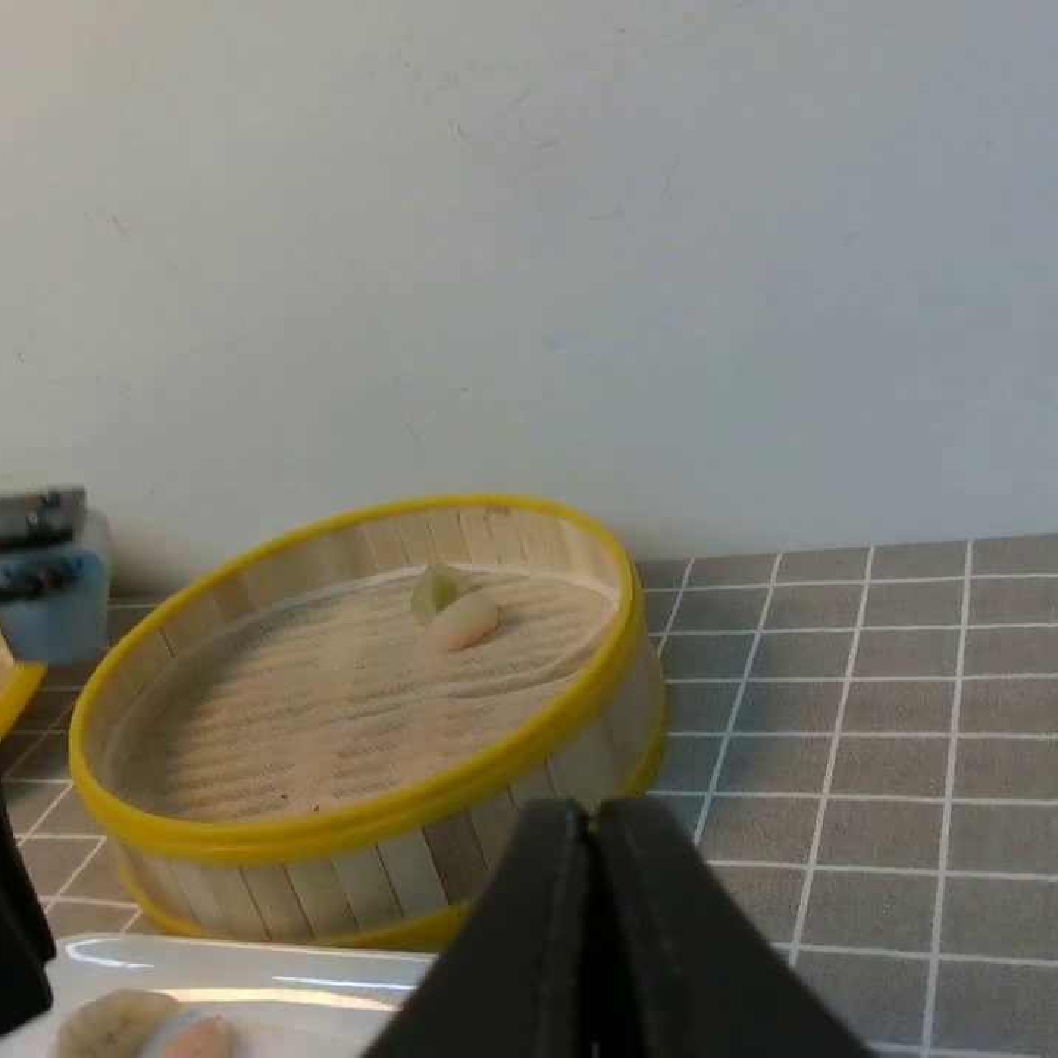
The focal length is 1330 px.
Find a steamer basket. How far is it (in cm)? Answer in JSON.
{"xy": [313, 758], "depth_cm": 60.7}
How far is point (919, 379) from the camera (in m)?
0.645
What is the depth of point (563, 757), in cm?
52.3
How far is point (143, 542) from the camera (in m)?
0.849
